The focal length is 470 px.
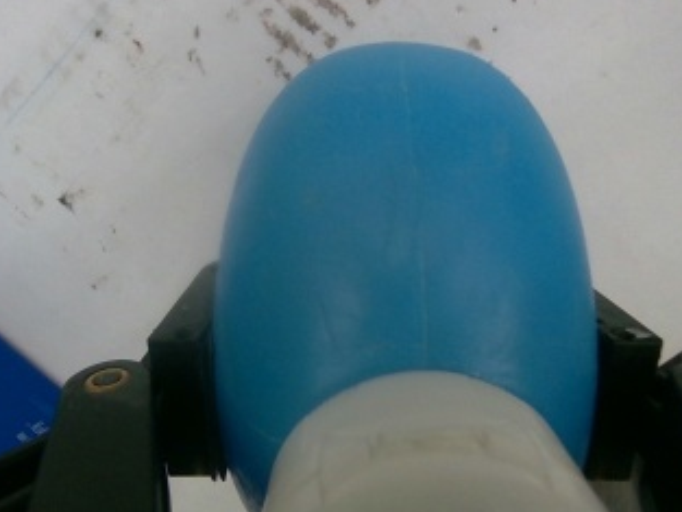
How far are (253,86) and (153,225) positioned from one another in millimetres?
80

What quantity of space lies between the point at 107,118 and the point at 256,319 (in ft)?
0.575

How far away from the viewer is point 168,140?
0.684ft

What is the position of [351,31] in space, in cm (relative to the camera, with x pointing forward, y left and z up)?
(19.5, -0.4, 9.3)

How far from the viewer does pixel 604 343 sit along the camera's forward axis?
0.257 feet

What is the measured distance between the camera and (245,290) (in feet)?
0.247

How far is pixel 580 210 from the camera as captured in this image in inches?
8.53

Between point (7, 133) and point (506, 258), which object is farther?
point (7, 133)

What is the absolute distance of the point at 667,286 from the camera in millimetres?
228

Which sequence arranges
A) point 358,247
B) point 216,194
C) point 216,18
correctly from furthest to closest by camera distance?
point 216,194, point 216,18, point 358,247

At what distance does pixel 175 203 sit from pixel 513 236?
0.584ft

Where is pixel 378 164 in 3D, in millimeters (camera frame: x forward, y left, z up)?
(76, -6, 15)

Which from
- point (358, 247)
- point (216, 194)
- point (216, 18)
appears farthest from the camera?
point (216, 194)

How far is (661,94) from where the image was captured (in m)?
0.202

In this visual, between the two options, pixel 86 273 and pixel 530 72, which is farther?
pixel 86 273

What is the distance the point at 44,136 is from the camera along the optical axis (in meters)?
0.208

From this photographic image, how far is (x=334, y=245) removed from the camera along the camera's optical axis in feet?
0.236

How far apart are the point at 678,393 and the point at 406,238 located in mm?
44

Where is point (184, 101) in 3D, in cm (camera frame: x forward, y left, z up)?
(20.4, 6.8, 6.8)

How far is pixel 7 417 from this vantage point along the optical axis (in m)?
0.211

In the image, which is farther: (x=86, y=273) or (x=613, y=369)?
(x=86, y=273)

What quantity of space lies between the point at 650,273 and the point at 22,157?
297mm

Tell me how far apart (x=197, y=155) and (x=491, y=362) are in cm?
17.8
